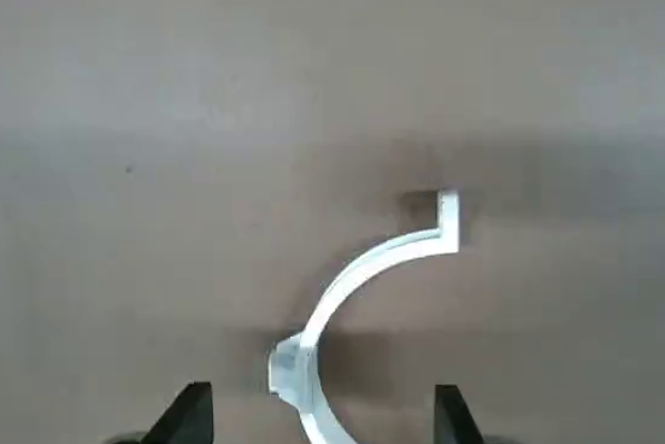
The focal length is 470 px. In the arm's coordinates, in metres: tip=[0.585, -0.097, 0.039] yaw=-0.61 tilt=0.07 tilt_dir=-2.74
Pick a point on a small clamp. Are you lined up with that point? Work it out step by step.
Small clamp: at (309, 375)
Going straight down, the gripper lands at: (335, 351)
Gap right in the image: about -0.010 m
Gap up in the image: about -0.006 m
Image right, in the arm's axes = (cos(yaw), sin(yaw)) = (cos(-0.61), sin(-0.61)) = (0.820, -0.573)
Image up, in the arm's axes = (-sin(yaw), cos(yaw)) = (0.573, 0.820)
Move = gap right * image right + gap up * image up = -0.010 * (0.820, -0.573) + (-0.006) * (0.573, 0.820) = (-0.012, 0.001) m
Goal = tip + move = (0.585, -0.097) + (-0.012, 0.001) = (0.573, -0.096) m
Length of the move = sqrt((-0.012)^2 + 0.001^2) = 0.012 m
Lined up (within 0.02 m)? 0.012 < 0.02, so yes
